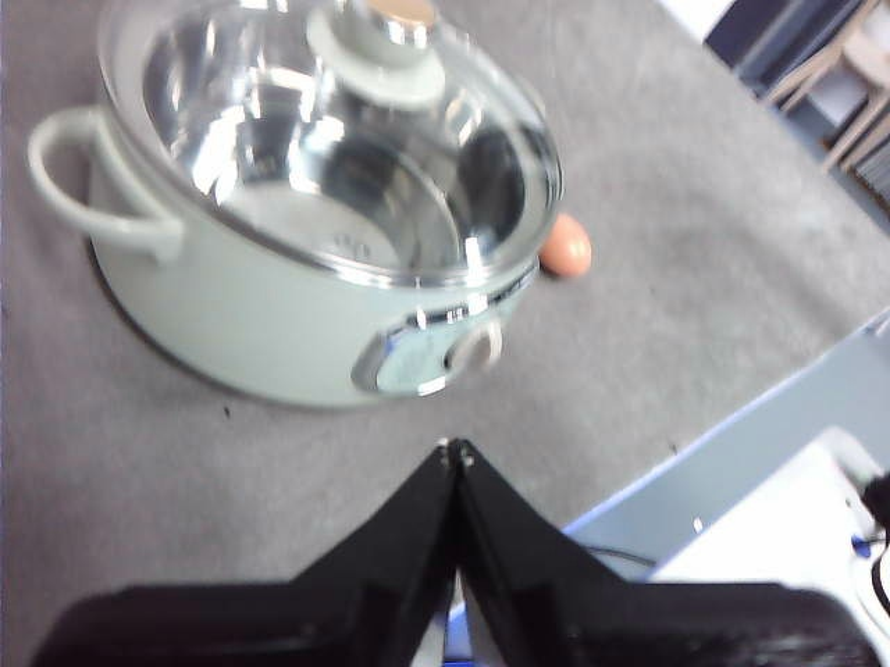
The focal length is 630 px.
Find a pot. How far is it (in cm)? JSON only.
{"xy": [263, 292], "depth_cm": 27.1}
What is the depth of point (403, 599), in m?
0.076
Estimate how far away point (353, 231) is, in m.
0.447
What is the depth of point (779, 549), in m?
0.513
